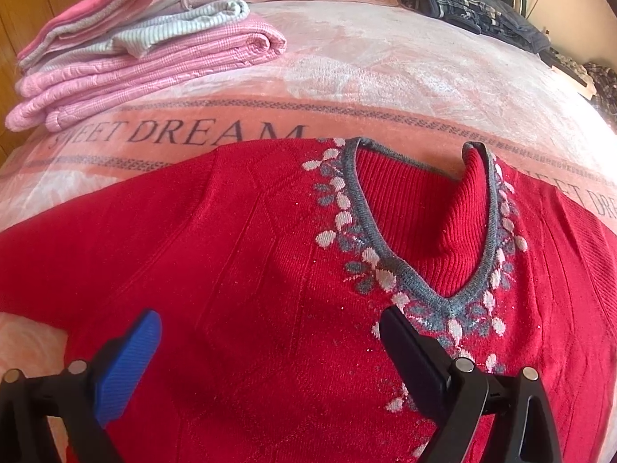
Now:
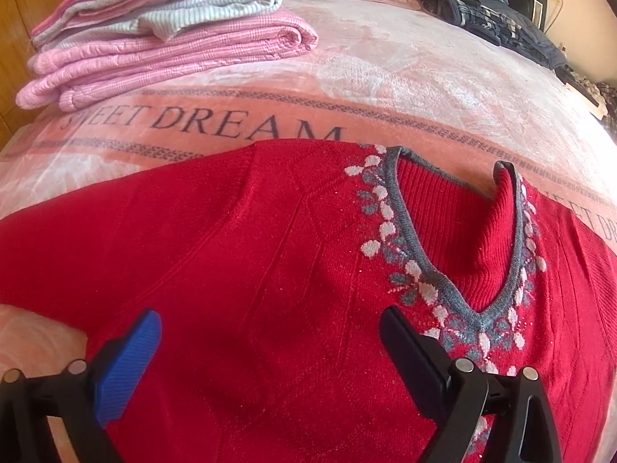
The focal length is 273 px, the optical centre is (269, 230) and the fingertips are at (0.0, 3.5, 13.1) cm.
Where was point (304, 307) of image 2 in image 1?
[257, 299]
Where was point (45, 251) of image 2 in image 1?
[34, 262]
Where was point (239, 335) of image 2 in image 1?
[197, 329]
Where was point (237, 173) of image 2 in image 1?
[201, 177]
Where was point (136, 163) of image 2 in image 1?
[113, 176]
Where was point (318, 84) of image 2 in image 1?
[284, 86]
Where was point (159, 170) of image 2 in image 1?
[132, 181]
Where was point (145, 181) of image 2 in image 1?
[120, 191]
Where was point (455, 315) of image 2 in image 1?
[418, 302]
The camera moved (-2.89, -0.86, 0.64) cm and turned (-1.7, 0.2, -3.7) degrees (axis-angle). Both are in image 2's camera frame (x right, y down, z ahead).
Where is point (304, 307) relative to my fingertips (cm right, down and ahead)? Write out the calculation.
Same point in image 1: (257, 299)
Lens distortion: small
Without the rotation = (257, 299) rotated by (1.7, -0.2, 3.7) degrees = (252, 290)
Parallax in x = 252 - 304 = -52 px
Pixels from centre = 252 - 269 = -17 px
Depth = (focal length · move right - pixels from centre · move ahead) / parallax = (273 · (-2.89) - (-17) · 0.64) / (-52) = (-788.97 - (-10.88)) / (-52) = -778.09 / (-52) = 15.0 cm
Right of the camera ≈ 2.0 cm
Down from the camera ≈ 4.4 cm
Offset = (right, down, depth) - fingertips = (2.0, 4.4, 15.0) - (0.0, 3.5, 13.1) = (2.0, 0.9, 1.9) cm
Between the fingers? no
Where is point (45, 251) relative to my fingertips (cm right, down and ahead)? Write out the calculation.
Same point in image 1: (34, 262)
Lens distortion: too large to triangulate
Depth by eye ≈ 18.0 cm
Right of the camera ≈ -19.8 cm
Down from the camera ≈ 1.9 cm
Offset = (right, down, depth) - fingertips = (-19.8, 1.9, 18.0) - (0.0, 3.5, 13.1) = (-19.8, -1.6, 4.9) cm
Between the fingers? no
